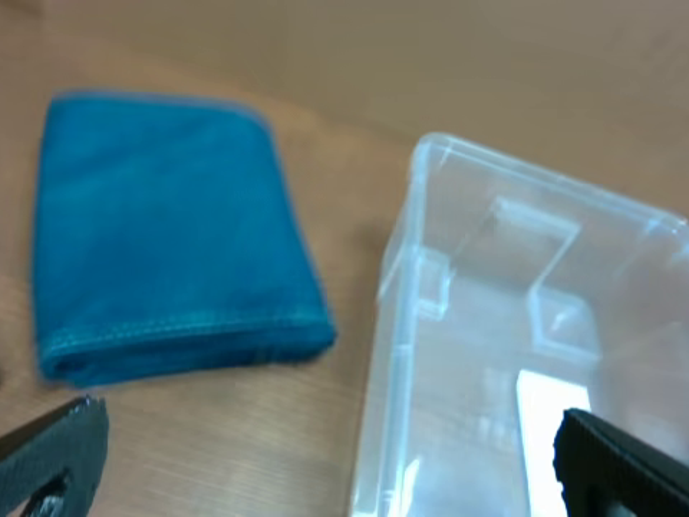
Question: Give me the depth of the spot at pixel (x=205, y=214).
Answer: approx. 391 mm

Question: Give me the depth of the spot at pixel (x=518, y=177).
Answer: approx. 436 mm

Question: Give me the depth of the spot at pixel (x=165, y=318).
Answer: approx. 322 mm

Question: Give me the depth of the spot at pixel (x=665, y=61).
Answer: approx. 533 mm

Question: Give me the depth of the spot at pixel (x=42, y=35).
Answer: approx. 576 mm

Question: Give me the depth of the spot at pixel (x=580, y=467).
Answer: approx. 87 mm

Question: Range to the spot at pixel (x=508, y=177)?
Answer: approx. 436 mm

